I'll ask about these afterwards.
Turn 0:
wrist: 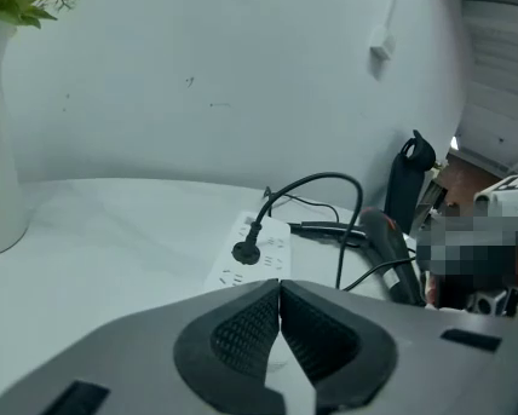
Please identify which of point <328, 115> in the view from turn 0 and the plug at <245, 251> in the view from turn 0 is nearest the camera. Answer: plug at <245, 251> in the view from turn 0
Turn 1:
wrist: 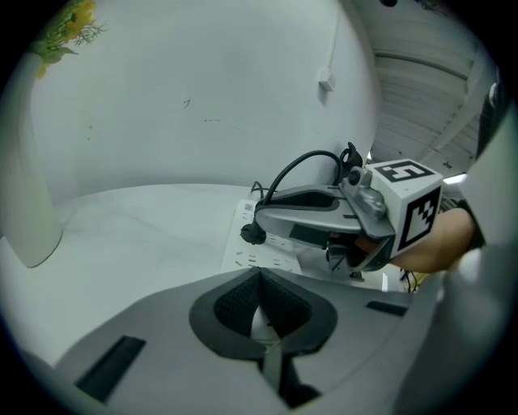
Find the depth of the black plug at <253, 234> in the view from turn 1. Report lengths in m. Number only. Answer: 0.150
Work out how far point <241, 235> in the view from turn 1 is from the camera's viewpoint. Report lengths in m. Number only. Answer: 0.154
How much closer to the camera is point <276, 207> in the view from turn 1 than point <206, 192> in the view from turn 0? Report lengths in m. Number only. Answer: 0.259
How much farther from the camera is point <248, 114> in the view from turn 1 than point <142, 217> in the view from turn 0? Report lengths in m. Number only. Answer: 0.060
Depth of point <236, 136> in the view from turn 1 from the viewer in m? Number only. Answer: 0.346
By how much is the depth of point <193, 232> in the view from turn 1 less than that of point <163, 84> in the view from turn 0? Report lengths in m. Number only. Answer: 0.123
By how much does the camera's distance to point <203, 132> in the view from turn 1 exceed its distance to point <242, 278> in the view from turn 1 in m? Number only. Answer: 0.200
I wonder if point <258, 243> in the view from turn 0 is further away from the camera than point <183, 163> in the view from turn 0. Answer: No
